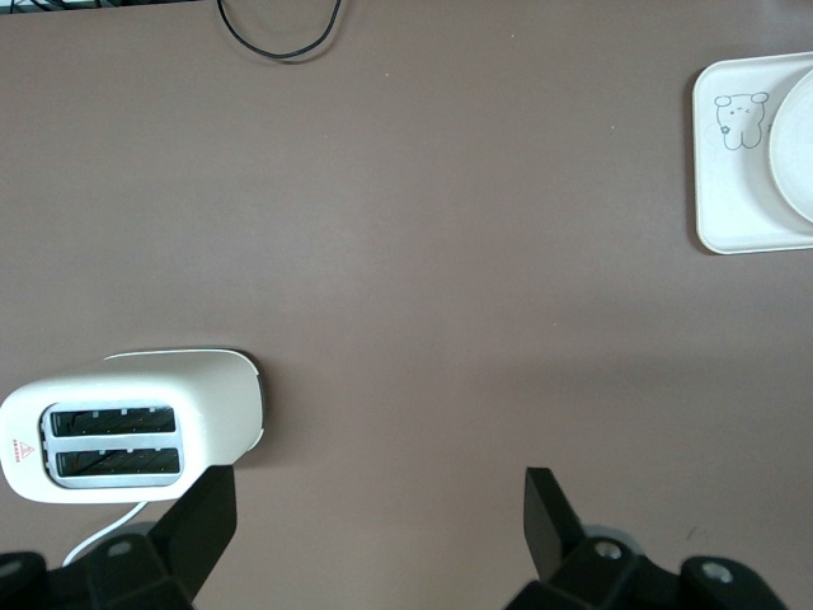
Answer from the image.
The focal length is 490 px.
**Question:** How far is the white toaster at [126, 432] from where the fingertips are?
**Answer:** 17.1 inches

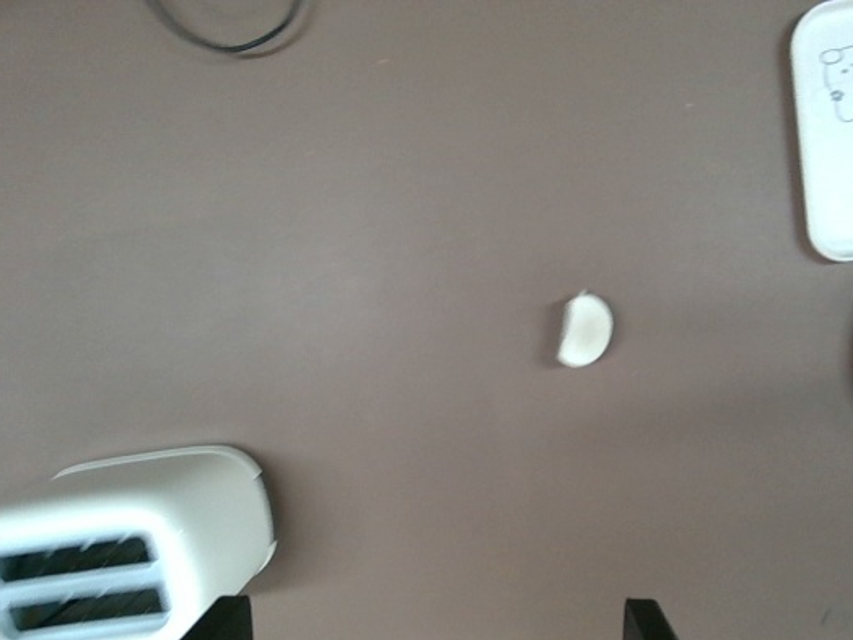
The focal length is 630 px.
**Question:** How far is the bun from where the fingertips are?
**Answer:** 17.0 inches

